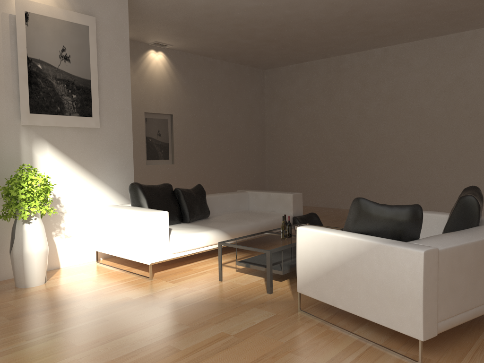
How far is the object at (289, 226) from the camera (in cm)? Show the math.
Edge pixels: (289, 216), (289, 237)
Actual size ≈ 24.3 cm
Size in pixels = 237 − 216 = 21 px
Focal length ≈ 420 px
Depth = focal length × actual size / size in pixels = 420 × 24.3 / 21 = 486.0 cm
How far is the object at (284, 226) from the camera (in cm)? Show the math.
Edge pixels: (284, 214), (284, 239)
Actual size ≈ 27.2 cm
Size in pixels = 239 − 214 = 25 px
Depth = focal length × actual size / size in pixels = 420 × 27.2 / 25 = 457.0 cm
